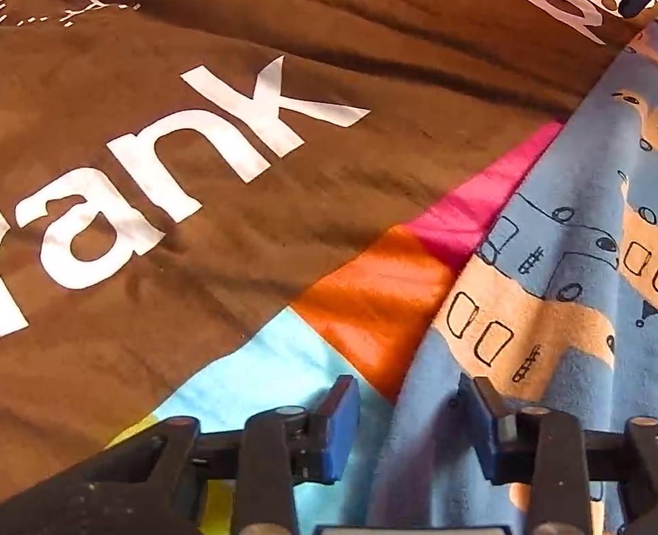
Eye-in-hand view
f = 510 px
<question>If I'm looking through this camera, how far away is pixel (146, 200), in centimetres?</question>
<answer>It's 18.7 centimetres away.</answer>
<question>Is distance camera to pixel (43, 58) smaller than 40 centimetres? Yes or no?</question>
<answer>Yes.</answer>
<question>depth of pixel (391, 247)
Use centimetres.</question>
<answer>18.7 centimetres, roughly.</answer>
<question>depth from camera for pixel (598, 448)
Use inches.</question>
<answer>I'd estimate 3.2 inches.</answer>
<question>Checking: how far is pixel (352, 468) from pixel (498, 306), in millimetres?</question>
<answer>Looks like 77 millimetres.</answer>
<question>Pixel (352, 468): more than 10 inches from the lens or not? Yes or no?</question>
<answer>No.</answer>
